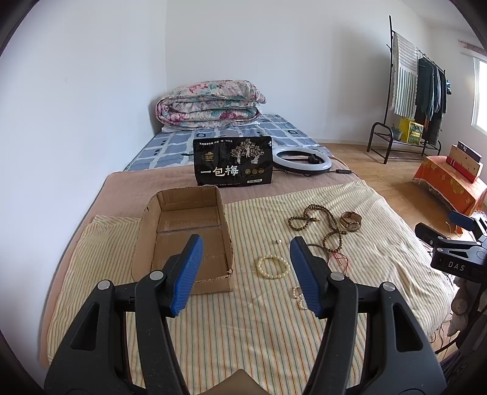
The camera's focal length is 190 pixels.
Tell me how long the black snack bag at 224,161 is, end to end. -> 234 mm
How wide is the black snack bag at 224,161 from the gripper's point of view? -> 148 mm
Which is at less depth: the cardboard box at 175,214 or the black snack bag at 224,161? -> the cardboard box
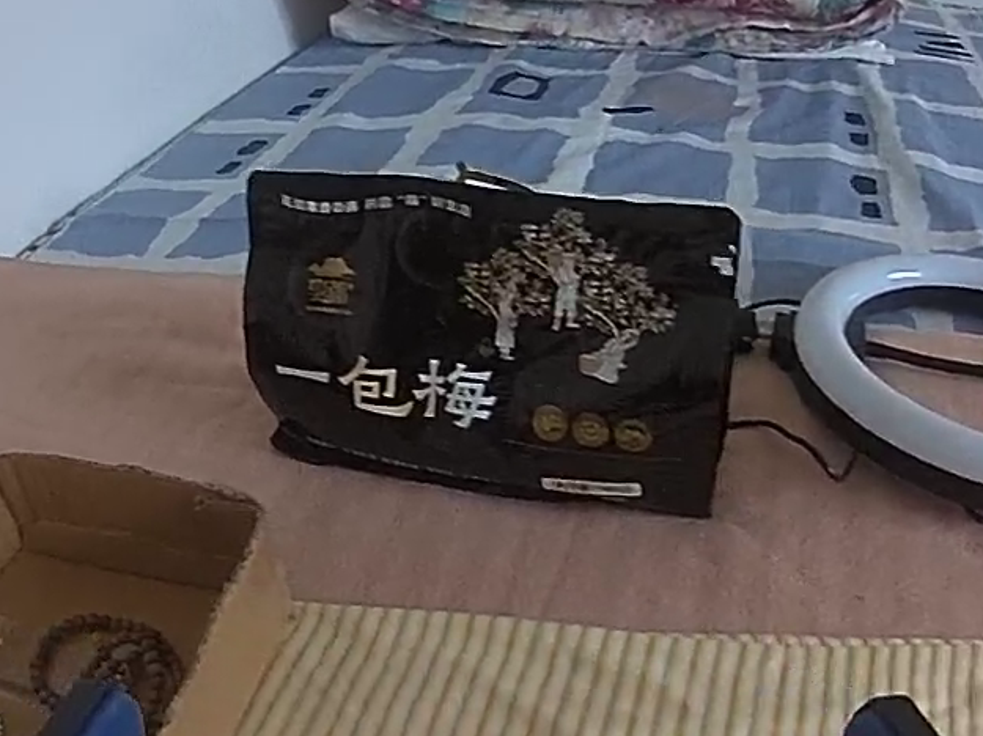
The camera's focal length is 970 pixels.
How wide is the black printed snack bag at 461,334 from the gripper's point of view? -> 146 mm
